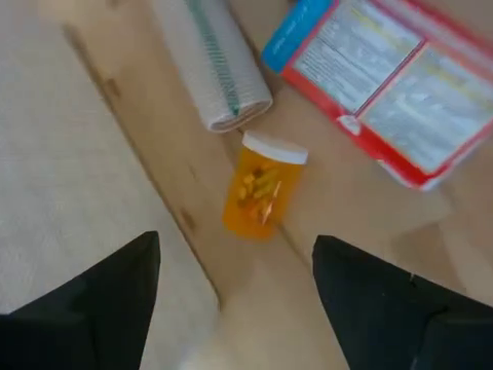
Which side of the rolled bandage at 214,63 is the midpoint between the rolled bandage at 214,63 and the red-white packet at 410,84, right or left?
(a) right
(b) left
a
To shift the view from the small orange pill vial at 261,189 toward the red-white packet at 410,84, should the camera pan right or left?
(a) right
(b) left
a
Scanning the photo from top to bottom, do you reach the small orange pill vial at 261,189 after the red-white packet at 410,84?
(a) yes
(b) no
a
